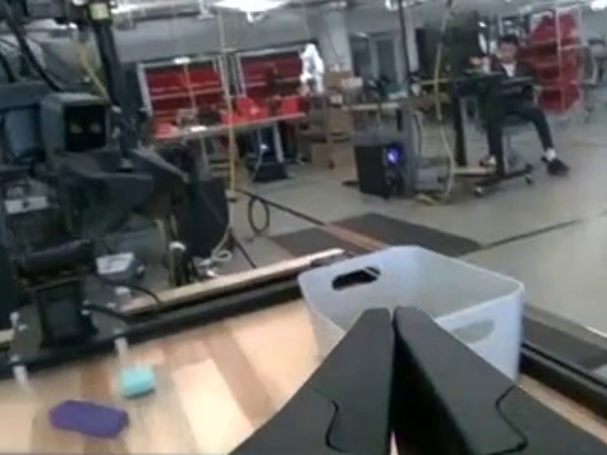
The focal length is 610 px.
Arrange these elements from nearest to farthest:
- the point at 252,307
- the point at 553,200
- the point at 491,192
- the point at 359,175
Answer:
the point at 252,307, the point at 553,200, the point at 491,192, the point at 359,175

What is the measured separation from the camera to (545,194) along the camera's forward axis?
14.997ft

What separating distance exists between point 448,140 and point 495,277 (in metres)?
4.921

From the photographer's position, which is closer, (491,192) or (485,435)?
(485,435)

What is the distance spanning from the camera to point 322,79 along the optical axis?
524.7 centimetres

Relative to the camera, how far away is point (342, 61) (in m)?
5.440

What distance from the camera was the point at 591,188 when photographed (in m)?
4.494

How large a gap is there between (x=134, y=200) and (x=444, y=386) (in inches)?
17.65

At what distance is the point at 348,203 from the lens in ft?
16.322

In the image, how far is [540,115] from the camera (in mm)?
5057

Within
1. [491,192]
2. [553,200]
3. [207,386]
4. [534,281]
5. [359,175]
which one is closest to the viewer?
[207,386]

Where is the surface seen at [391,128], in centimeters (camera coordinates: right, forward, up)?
(77.0, 527.2, 85.1)

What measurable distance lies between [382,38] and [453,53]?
61.8 centimetres

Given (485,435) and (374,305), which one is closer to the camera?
(485,435)

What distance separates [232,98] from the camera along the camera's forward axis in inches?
198.91

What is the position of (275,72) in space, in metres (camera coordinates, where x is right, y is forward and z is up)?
(-0.227, 5.156, 1.296)

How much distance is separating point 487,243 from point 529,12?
2.885 m

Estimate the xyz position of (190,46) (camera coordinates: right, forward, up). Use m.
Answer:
(-0.918, 5.097, 1.490)

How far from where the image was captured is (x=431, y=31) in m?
5.090

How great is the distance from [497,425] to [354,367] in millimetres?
21

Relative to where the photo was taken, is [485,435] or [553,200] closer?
[485,435]

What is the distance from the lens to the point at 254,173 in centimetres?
544.6

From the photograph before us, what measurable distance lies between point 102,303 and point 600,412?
0.551 metres
